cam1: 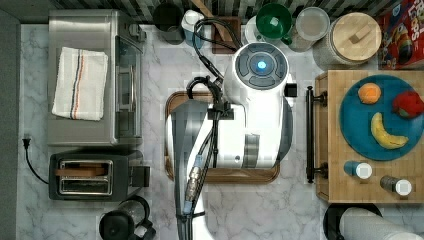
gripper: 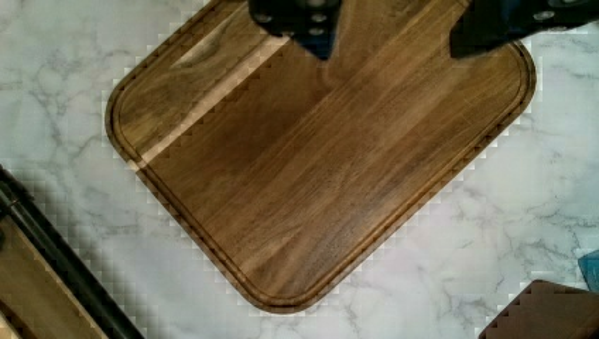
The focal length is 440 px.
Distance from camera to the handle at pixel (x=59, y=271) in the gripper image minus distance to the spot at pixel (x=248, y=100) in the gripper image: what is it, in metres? -0.091
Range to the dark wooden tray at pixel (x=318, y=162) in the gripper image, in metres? 0.452
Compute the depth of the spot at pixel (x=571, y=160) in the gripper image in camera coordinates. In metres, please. 0.454
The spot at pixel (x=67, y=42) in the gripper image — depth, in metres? 0.497
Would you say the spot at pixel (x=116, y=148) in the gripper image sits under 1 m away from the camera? yes
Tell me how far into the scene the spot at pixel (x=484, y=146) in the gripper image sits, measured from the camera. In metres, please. 0.453
